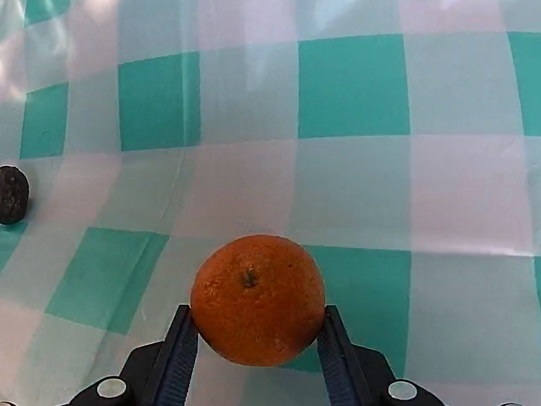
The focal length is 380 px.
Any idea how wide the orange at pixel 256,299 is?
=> 40 mm.
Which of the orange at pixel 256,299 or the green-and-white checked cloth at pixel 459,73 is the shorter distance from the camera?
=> The orange.
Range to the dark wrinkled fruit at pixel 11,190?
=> 216 mm.
